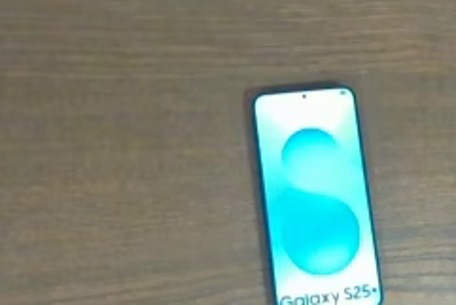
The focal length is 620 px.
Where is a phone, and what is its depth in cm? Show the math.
Position in the image: (328, 285)
Opposite edges: (263, 208), (370, 194)
Size in the image = √((370 − 263)² + (208 − 194)²) = 108 px
Physical size ≈ 7.7 cm
Distance = focal length × physical size / size in the image = 620 × 7.7 / 108 = 44.2 cm
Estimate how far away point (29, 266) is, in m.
0.399
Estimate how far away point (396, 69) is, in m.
0.467
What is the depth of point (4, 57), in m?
0.418
